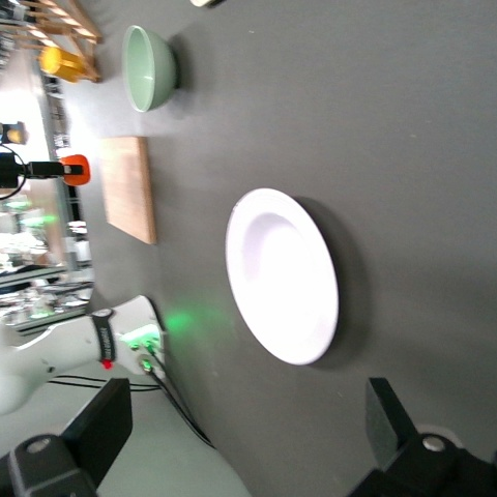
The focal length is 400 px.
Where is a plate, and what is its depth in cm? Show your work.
Location: (282, 274)
Opposite edges: (253, 190), (310, 362)
Apparent size = √((310 − 253)² + (362 − 190)²) = 181 px
Physical size ≈ 21.6 cm
Depth = focal length × physical size ÷ apparent size = 400 × 21.6 ÷ 181 = 47.7 cm
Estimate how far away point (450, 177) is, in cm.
32.4
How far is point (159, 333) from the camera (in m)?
0.988
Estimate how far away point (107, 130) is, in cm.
105.2
